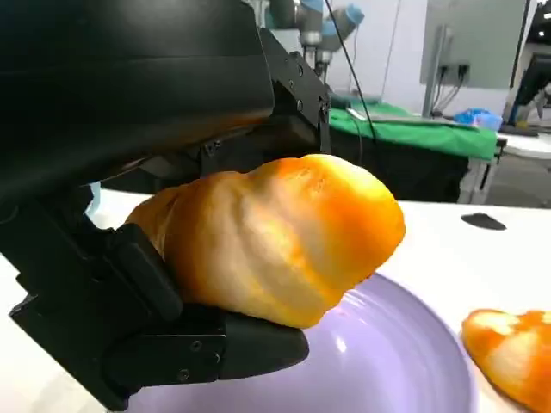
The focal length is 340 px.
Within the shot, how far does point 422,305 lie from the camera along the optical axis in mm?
230

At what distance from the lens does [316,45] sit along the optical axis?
112.1 centimetres

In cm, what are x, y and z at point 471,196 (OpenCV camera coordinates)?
(46.8, -2.8, 82.5)

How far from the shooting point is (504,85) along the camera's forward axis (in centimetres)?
105.6

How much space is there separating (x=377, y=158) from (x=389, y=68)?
55.35 inches

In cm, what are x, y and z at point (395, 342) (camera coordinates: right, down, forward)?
(7.5, 8.8, 22.0)

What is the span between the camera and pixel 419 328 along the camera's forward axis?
0.724ft

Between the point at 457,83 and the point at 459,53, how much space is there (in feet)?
0.343

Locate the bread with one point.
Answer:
(275,237)

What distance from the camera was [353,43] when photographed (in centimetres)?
188.8

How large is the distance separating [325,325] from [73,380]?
0.154m

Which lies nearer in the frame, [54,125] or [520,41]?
[54,125]

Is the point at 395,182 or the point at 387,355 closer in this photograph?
the point at 387,355

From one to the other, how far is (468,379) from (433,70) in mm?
1383

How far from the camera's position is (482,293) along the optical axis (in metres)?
0.300

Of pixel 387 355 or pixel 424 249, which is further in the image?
pixel 424 249

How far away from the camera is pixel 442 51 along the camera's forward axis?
1.282 metres

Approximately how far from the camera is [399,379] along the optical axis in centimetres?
19.4
